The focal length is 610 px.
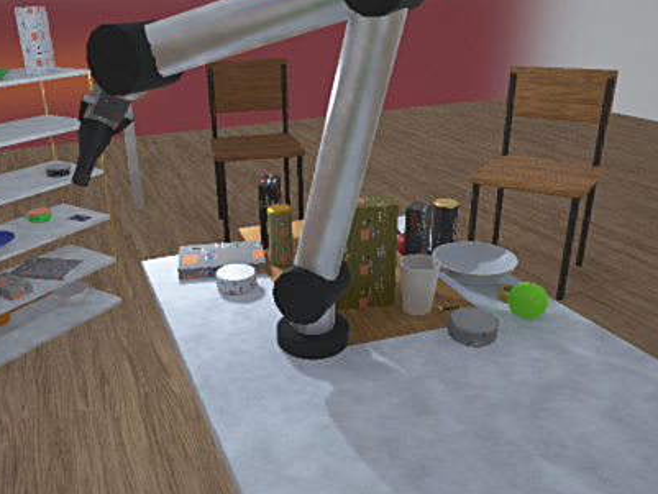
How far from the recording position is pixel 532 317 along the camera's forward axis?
113.1 centimetres

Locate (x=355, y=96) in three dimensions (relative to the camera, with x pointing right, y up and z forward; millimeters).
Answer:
(36, 208, 844)

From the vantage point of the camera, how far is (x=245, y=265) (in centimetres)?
129.1

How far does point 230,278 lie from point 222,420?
15.97 inches

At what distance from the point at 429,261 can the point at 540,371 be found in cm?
29.0

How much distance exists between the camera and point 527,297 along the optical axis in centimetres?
111.9

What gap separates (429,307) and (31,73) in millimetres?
1620

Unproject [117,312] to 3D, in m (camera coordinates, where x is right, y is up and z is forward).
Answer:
(-0.849, -0.263, 2.399)

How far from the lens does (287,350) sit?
3.372ft

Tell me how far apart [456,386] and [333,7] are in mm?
585

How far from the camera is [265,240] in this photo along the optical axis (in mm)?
1447

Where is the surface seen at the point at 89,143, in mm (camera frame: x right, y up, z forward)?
(-431, 186, 1073)

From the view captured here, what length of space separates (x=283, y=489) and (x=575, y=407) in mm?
450

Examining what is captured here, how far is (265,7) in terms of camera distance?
79.7 cm

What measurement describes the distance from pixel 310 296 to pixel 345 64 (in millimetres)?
361

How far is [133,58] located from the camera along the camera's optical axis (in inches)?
31.84

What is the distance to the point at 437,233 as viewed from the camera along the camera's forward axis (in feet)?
4.499

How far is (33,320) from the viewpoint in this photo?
2309 mm
